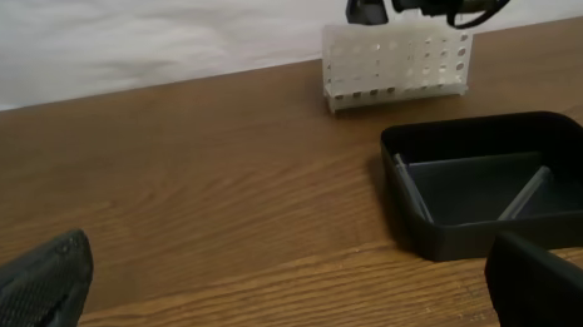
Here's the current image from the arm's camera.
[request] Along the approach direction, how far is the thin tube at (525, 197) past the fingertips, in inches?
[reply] 8.6
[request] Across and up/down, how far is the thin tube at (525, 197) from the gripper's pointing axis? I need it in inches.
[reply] right: 8.1 / down: 6.1
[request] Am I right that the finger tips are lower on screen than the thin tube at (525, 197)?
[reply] yes
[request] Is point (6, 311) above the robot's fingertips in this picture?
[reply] no
